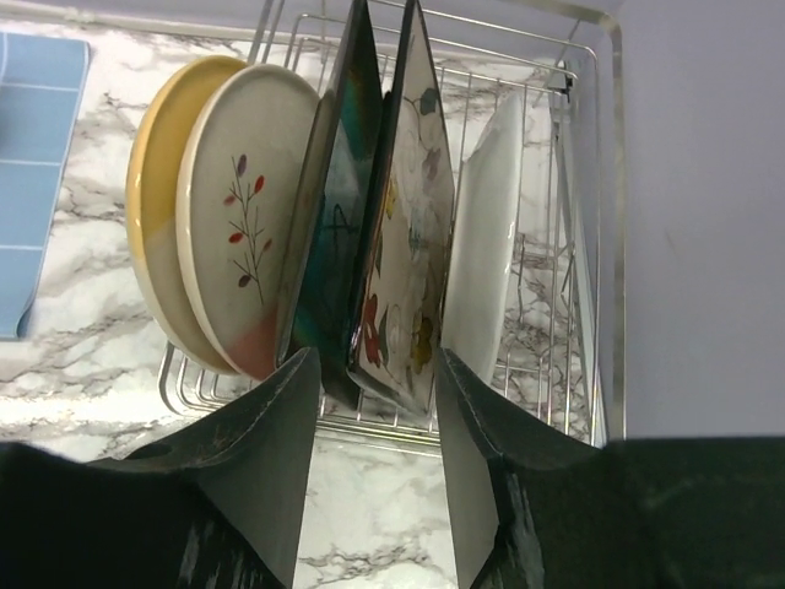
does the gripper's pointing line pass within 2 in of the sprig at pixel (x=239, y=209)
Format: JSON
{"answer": false}
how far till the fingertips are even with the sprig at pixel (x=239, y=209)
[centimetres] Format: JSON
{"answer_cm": 14.0}
